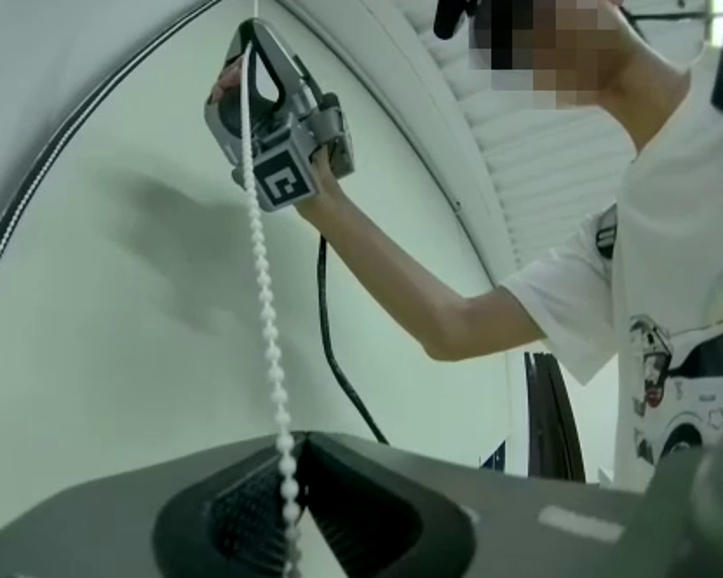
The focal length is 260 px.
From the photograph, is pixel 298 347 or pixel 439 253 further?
pixel 439 253

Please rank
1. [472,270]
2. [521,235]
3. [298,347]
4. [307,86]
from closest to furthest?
[307,86]
[298,347]
[472,270]
[521,235]

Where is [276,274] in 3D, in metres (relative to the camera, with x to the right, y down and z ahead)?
(-0.118, -0.022, 0.352)

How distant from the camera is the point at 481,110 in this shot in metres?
1.405

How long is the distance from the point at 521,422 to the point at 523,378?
41.8 cm

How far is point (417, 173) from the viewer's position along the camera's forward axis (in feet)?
4.106

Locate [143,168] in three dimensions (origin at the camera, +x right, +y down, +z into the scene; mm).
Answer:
(-237, -144, 221)

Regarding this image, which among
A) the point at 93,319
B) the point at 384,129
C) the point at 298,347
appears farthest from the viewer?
the point at 384,129

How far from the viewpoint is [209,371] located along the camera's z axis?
0.239 m

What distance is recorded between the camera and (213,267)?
10.75 inches

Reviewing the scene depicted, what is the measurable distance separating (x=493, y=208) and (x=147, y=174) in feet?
7.608

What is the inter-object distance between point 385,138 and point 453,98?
0.716 m

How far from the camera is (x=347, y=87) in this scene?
0.860 m

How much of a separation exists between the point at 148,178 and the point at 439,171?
1.555m

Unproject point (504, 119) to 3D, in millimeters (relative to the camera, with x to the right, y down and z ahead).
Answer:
(908, -1035, 1444)

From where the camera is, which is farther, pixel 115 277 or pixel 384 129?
pixel 384 129

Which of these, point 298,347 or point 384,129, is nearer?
point 298,347

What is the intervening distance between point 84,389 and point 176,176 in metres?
0.254

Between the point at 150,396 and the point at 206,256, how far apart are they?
0.540 feet

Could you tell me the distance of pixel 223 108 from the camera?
0.194m

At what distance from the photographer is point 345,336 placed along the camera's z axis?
0.449m

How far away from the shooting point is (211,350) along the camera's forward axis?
246 mm

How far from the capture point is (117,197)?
0.192m
